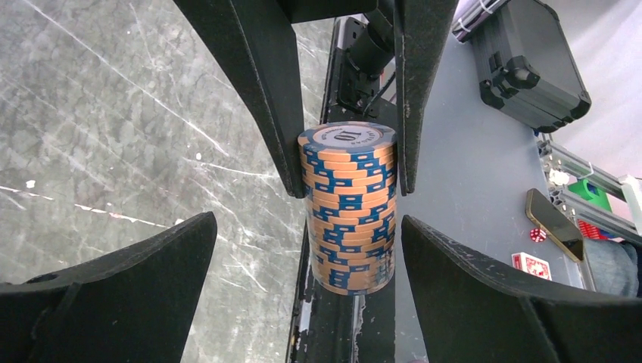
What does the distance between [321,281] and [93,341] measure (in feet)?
0.30

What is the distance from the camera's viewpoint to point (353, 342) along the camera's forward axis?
1.136ft

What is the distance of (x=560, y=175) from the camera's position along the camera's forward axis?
0.70 metres

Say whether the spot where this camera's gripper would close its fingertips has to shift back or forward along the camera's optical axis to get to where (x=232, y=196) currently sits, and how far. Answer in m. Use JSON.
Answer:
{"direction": "forward", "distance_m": 0.206}

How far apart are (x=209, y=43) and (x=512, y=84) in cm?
68.2

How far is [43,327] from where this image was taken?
57 millimetres

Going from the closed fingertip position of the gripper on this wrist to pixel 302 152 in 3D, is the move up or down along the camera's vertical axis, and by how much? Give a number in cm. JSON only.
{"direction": "up", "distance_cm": 3.0}

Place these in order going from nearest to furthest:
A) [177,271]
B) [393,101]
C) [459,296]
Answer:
[459,296] → [177,271] → [393,101]

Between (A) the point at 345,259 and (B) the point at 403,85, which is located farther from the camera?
(A) the point at 345,259

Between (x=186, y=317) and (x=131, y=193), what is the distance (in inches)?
9.28

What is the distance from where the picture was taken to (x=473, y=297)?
7.9cm

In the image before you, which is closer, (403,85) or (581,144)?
(403,85)

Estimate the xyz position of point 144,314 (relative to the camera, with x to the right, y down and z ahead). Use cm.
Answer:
(-4.9, 3.6, 9.0)

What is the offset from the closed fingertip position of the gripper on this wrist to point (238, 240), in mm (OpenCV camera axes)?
(-78, 42, 190)

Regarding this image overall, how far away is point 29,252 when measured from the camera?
10.20 inches

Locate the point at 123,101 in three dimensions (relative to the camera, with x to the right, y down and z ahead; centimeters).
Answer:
(-20.7, -8.6, 34.1)

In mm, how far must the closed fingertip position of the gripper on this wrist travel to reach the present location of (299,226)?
231

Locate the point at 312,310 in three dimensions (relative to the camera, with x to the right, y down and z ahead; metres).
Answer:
(-0.008, 0.134, 0.345)

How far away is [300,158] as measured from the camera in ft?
0.43

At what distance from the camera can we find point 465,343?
83 millimetres

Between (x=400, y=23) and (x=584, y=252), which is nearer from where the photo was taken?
(x=400, y=23)

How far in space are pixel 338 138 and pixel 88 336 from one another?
9.7cm

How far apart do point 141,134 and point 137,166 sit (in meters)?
0.04

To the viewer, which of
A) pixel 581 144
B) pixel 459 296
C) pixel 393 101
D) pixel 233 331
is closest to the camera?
pixel 459 296

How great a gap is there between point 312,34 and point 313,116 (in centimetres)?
16.0

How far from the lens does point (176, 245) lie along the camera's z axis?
109 mm

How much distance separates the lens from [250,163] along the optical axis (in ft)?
1.25
